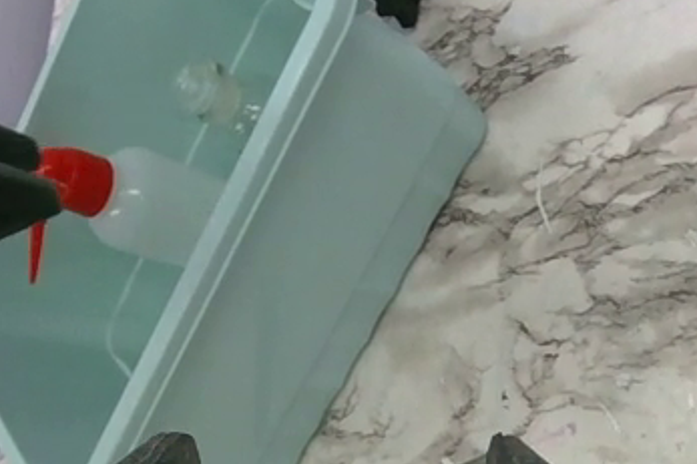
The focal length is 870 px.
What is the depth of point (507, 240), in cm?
43.7
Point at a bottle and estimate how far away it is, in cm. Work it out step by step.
Pixel: (143, 197)
Endpoints: (104, 239), (142, 148)
Span in pixels = sqrt((142 - 104)^2 + (239 - 148)^2) = 99 px
True span ≈ 5.5 cm
Depth = focal length * true span / span in pixels = 870 * 5.5 / 99 = 48.3 cm
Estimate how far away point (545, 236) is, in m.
0.422
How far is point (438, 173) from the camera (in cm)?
43.9
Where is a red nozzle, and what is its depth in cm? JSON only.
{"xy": [79, 169], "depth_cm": 45.7}
